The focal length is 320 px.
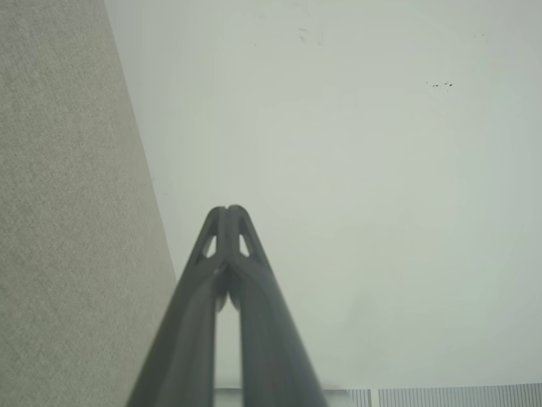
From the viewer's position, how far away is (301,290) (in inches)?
35.74

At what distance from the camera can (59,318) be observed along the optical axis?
0.21 meters

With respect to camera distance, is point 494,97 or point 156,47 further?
point 494,97

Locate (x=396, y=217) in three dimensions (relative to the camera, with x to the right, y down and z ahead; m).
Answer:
(0.295, 0.032, 0.785)

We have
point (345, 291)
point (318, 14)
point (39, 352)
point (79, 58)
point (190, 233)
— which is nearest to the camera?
point (39, 352)

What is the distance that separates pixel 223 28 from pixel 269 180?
0.31 m

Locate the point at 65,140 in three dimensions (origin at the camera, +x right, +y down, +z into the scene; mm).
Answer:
(-156, -48, 222)

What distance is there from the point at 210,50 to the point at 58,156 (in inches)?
15.45

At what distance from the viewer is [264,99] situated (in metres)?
0.58

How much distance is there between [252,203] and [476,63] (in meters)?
0.50

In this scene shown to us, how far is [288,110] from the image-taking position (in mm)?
602

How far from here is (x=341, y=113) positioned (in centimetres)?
61.9

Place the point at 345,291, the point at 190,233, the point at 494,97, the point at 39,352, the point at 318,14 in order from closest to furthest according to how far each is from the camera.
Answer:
the point at 39,352 → the point at 318,14 → the point at 494,97 → the point at 190,233 → the point at 345,291

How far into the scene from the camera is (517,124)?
63.7 centimetres

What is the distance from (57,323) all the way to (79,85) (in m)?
0.19

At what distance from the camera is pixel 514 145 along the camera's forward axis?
665 mm

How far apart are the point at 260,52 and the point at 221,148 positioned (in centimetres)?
19.8

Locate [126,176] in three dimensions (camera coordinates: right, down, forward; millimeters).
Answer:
(-161, -31, 337)

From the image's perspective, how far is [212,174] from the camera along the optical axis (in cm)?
66.8

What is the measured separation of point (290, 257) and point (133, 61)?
1.877 feet

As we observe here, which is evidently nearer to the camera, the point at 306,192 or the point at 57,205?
the point at 57,205

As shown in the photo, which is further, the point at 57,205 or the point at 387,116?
the point at 387,116

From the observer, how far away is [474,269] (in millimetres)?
859
